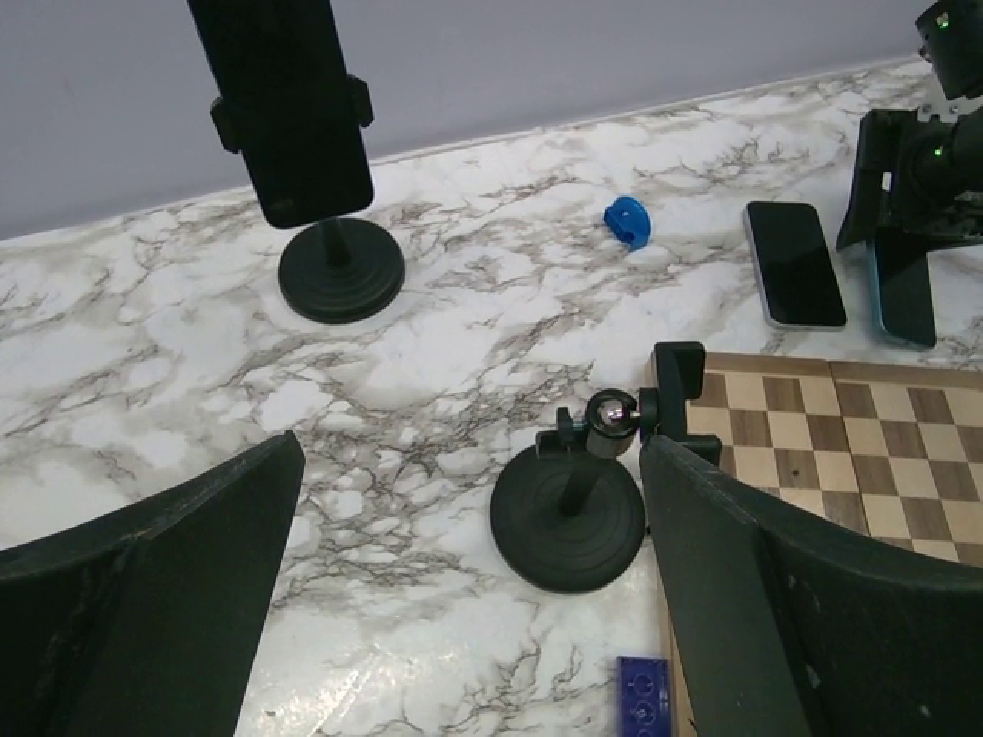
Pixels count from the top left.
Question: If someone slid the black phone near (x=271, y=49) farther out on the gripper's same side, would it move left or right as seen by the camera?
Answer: left

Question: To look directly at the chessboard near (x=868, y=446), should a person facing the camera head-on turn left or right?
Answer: left

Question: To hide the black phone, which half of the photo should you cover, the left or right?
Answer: left

